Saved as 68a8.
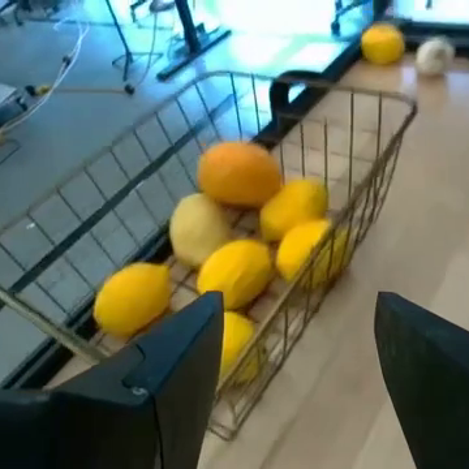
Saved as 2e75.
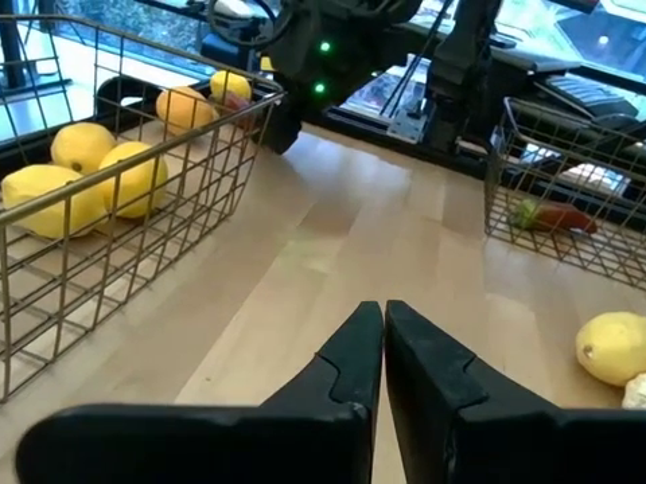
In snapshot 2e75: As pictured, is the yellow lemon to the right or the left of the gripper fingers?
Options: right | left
right

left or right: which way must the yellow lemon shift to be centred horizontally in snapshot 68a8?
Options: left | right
right

